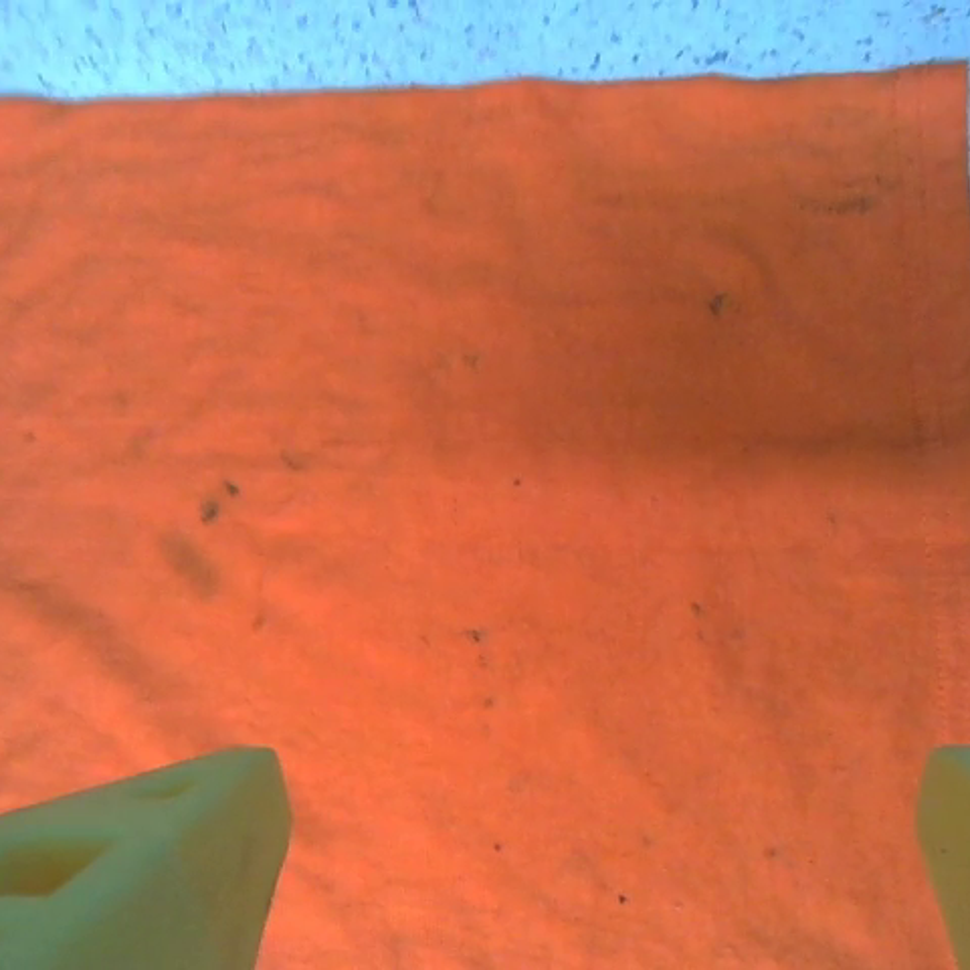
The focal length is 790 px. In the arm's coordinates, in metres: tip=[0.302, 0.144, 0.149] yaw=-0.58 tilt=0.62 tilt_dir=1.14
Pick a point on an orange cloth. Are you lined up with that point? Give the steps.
Orange cloth: pixel (502, 453)
Where the gripper would land, going straight down: (650, 685)
Error right in the picture ≈ -0.044 m
Error up in the picture ≈ 0.068 m
Picture right, in the arm's axes = (cos(yaw), sin(yaw)) = (cos(-0.58), sin(-0.58)) = (0.836, -0.548)
Picture up, in the arm's axes = (-sin(yaw), cos(yaw)) = (0.548, 0.836)
Move = error right × picture right + error up × picture up = -0.044 × (0.836, -0.548) + 0.068 × (0.548, 0.836) = (0.000, 0.081) m
New position = tip + move = (0.302, 0.144) + (0.000, 0.081) = (0.302, 0.225) m
Length of the move = √(0.000² + 0.081²) = 0.081 m
Lined up (within 0.02 m)? 0.081 ≥ 0.02, so no
